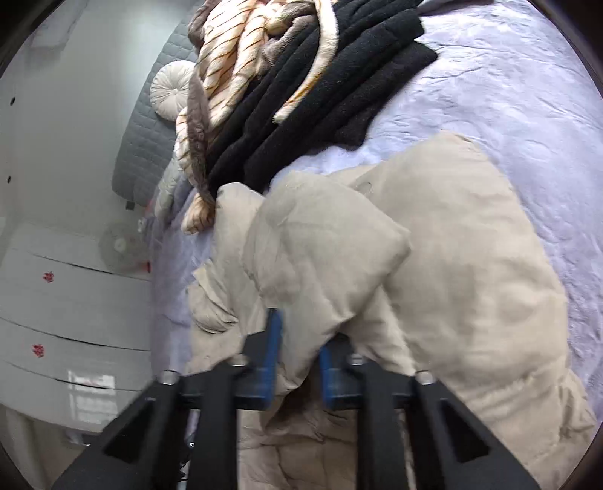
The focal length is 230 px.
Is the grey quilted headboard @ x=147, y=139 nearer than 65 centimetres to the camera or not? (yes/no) No.
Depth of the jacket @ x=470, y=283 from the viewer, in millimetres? I'd estimate 73 millimetres.
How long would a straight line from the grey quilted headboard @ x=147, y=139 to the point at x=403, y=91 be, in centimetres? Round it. Estimated: 155 centimetres.
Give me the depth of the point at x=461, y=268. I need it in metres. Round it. Depth: 0.08 metres.
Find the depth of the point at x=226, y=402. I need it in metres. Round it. Close to 0.06 metres.
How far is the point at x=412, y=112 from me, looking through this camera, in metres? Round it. Its depth is about 0.18 metres.
